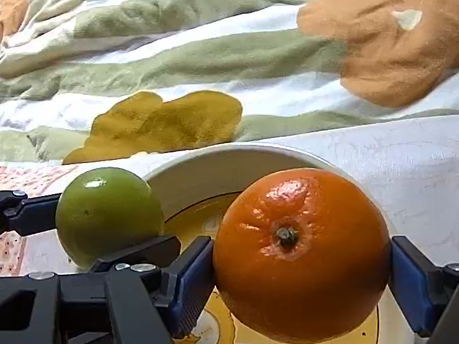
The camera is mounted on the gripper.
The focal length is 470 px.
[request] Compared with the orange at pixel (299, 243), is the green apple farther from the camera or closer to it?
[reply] farther
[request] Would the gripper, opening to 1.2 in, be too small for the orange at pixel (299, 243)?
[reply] yep
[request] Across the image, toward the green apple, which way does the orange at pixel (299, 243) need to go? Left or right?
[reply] left
